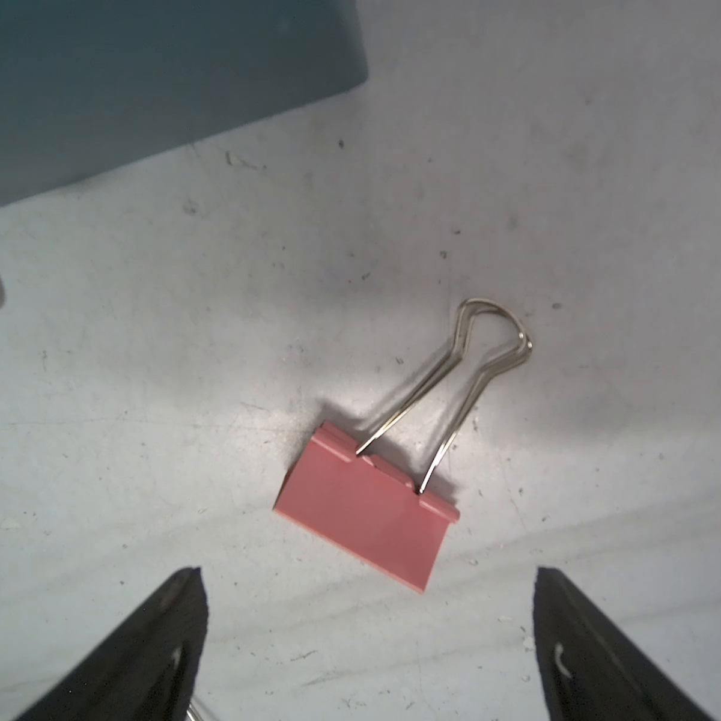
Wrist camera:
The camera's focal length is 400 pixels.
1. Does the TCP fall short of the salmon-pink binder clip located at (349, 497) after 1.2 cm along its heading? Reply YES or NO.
YES
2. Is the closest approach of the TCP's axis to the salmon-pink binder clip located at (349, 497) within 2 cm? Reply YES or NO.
YES
